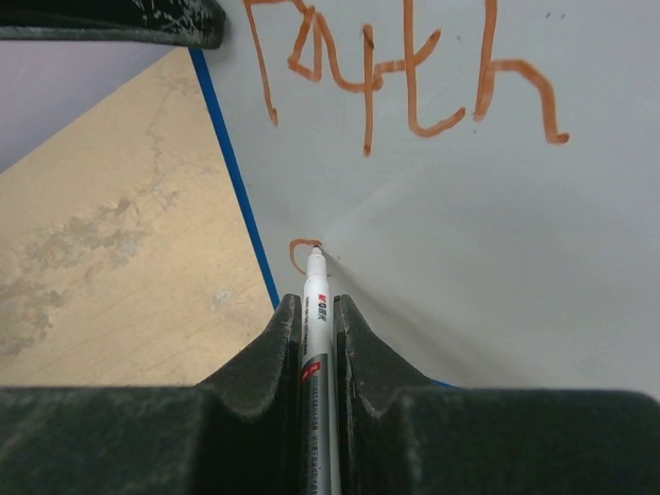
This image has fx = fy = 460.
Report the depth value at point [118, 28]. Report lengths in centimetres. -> 14.1 centimetres.
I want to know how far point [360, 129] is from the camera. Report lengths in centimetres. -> 15.8 centimetres.
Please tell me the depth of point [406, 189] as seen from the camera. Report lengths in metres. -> 0.169 metres.
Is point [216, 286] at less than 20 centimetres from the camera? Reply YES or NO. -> NO.
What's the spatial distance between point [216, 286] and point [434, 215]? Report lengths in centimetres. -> 20.4 centimetres.
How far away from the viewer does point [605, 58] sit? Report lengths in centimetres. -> 12.3 centimetres.
